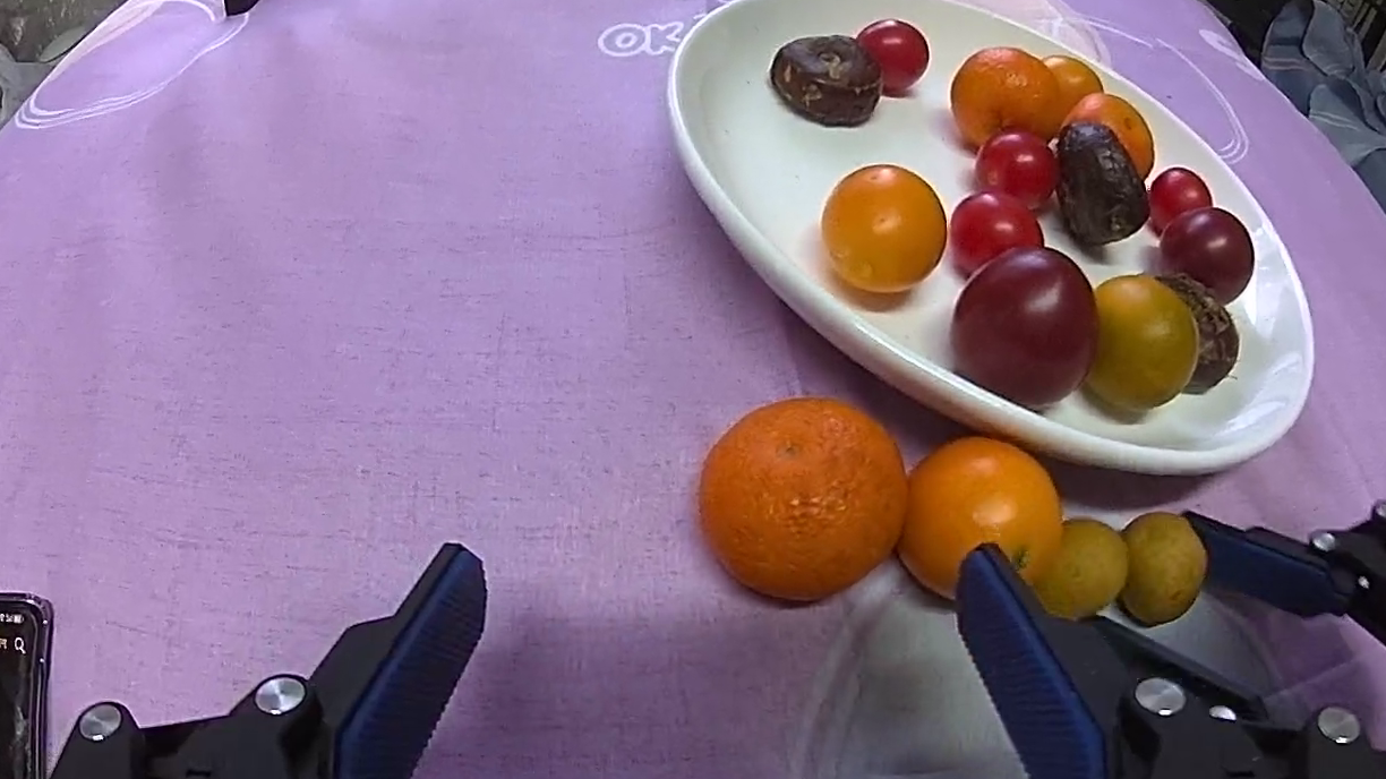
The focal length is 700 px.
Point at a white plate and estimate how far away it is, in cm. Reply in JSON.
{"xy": [763, 167], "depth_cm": 22.7}
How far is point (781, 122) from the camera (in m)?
0.245
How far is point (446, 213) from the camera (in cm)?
20.8
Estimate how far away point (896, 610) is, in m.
0.151
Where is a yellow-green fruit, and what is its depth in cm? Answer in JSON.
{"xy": [1166, 570], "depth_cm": 14.1}
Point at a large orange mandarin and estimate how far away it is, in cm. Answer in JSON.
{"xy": [801, 488], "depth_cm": 13.3}
